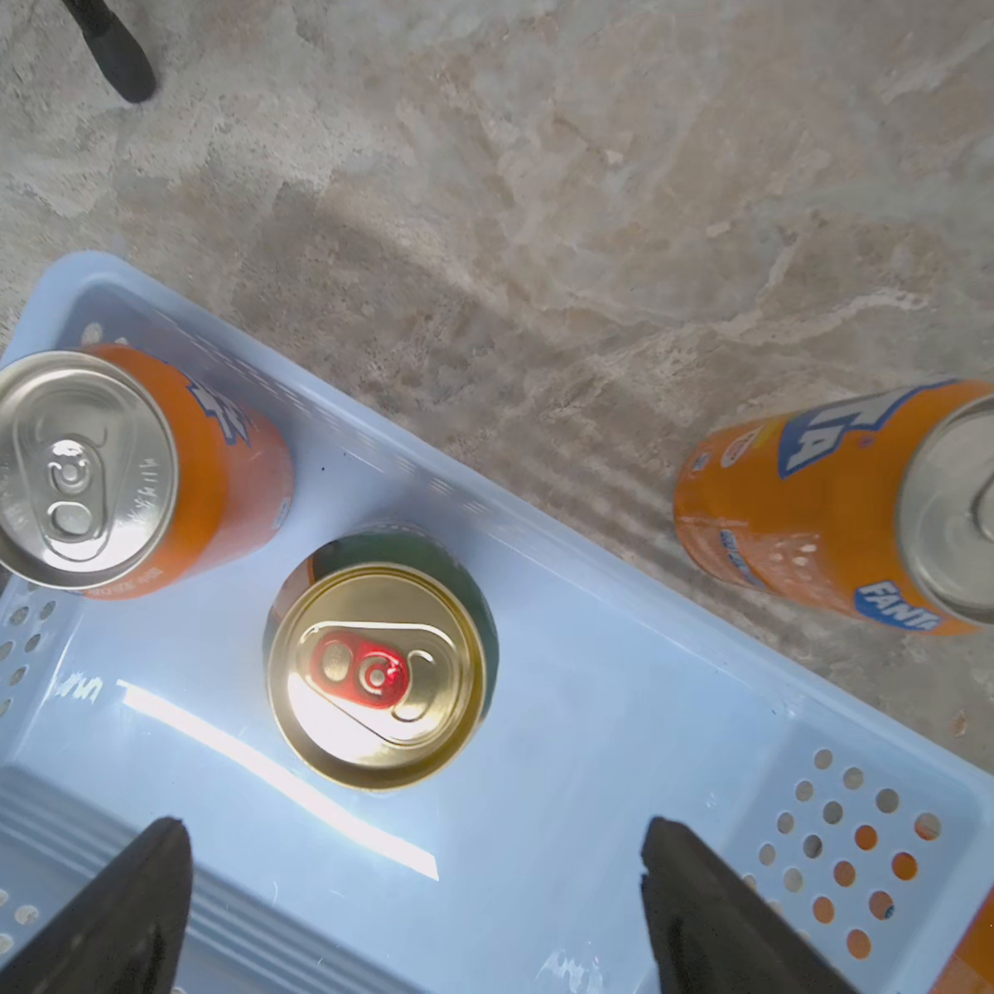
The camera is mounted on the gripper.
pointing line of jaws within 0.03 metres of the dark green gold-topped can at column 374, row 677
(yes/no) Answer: Yes.
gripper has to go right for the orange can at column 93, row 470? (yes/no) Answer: No.
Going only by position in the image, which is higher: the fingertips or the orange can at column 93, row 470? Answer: The orange can at column 93, row 470.
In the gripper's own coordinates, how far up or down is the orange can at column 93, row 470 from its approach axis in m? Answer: 0.04 metres up.
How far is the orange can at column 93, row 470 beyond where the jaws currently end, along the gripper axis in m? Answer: 0.07 metres.
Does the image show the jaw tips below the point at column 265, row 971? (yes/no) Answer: No.
